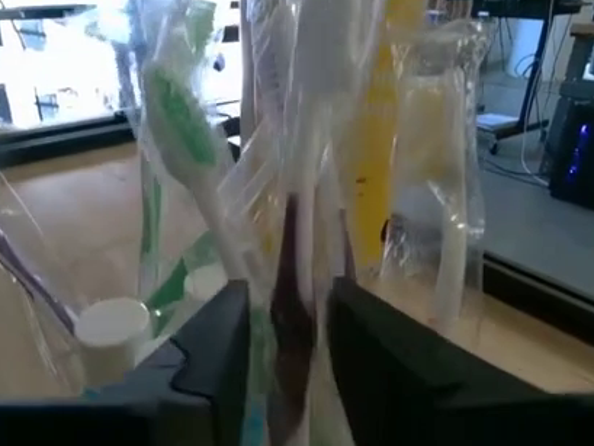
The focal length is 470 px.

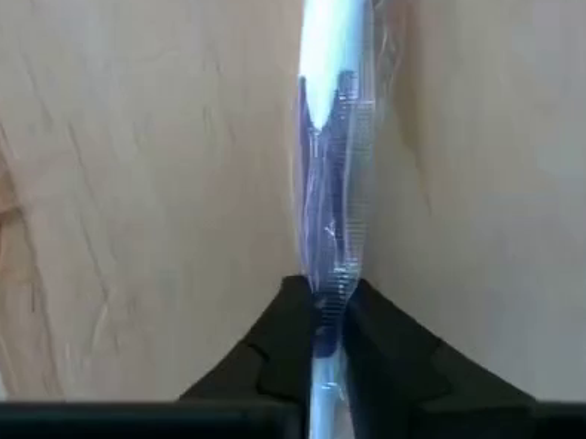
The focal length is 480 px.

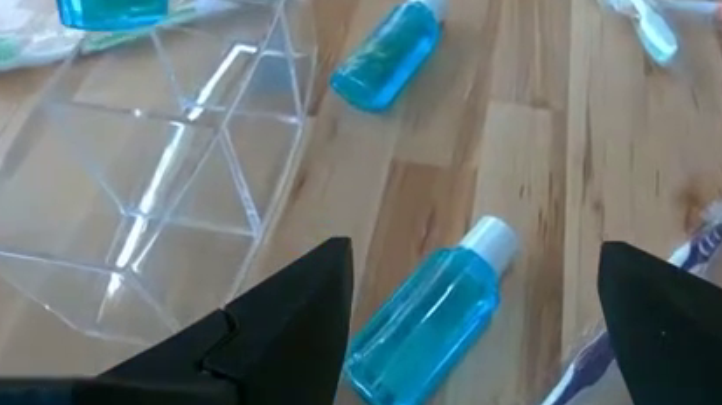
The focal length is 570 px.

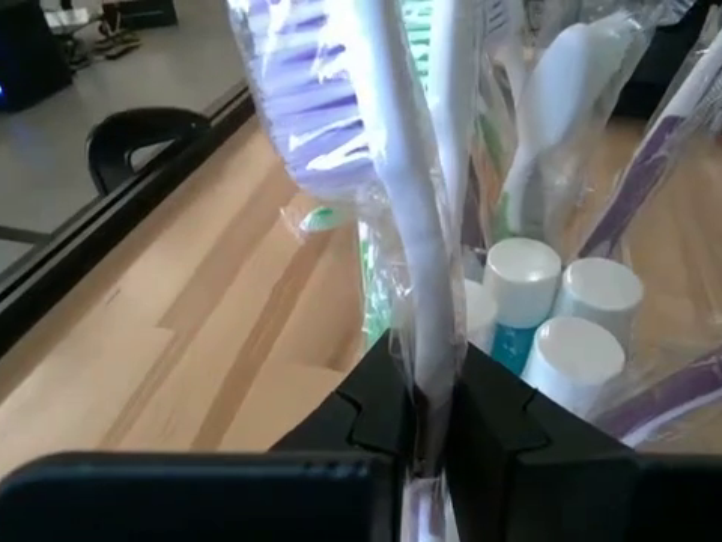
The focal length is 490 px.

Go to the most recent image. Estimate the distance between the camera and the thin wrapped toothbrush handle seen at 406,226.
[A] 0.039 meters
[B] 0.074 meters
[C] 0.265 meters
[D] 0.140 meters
B
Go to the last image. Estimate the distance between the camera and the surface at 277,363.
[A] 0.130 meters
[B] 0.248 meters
B
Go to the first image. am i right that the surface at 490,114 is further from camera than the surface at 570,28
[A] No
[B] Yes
B
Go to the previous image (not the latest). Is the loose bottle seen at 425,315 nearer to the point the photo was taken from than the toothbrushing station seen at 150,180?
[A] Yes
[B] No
A
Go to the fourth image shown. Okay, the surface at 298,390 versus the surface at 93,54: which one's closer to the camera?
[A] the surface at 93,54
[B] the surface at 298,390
B
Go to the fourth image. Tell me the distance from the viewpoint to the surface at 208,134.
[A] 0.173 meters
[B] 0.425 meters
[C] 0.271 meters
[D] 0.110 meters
B
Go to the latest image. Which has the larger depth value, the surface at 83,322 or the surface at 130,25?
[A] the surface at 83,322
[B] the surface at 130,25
B
